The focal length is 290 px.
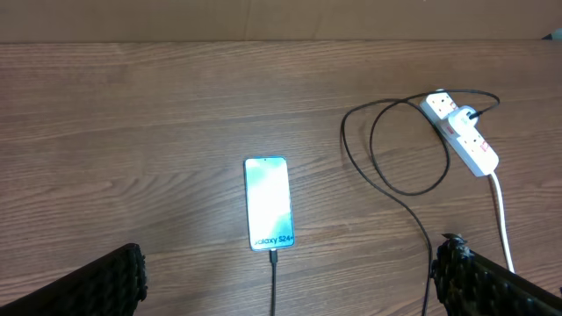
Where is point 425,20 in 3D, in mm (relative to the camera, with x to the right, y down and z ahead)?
(309, -298, 610)

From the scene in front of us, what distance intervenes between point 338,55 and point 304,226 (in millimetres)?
368

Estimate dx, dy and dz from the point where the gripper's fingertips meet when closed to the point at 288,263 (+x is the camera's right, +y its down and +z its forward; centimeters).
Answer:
(1.2, 14.5, 39.0)

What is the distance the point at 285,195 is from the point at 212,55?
302mm

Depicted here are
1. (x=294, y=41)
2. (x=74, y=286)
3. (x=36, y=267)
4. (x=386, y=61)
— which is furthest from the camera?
(x=386, y=61)

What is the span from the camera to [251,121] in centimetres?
53.4

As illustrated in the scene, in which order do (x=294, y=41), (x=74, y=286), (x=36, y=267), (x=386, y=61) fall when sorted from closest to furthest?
(x=74, y=286), (x=36, y=267), (x=294, y=41), (x=386, y=61)

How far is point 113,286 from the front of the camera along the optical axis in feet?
0.246

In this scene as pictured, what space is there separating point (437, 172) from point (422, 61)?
0.870 ft

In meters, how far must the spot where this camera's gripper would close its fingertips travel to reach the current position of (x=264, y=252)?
0.406

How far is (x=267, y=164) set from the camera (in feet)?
1.677

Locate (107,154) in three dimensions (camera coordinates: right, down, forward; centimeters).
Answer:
(-28.6, -0.6, 46.5)

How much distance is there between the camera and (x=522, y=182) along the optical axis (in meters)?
0.640

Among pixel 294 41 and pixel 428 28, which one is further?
pixel 428 28

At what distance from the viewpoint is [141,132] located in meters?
0.486

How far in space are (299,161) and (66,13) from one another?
0.446 metres

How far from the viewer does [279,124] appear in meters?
0.544

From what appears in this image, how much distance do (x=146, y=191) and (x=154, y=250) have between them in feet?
0.310

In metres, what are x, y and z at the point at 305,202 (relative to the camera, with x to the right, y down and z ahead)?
(0.042, 0.079, 0.518)

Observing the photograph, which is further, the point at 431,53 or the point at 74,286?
the point at 431,53

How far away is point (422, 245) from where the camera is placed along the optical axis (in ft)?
1.800

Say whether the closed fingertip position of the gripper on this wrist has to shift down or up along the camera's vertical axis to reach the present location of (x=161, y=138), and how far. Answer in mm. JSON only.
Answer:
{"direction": "up", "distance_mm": 69}

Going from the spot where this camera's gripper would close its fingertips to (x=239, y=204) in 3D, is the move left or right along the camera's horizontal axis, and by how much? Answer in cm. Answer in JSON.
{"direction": "left", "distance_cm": 7.2}

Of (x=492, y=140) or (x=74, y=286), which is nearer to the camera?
(x=74, y=286)

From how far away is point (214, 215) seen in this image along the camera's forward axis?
1.570 feet

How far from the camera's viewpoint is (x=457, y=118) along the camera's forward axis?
0.570 m

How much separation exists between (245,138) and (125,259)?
1.471 ft
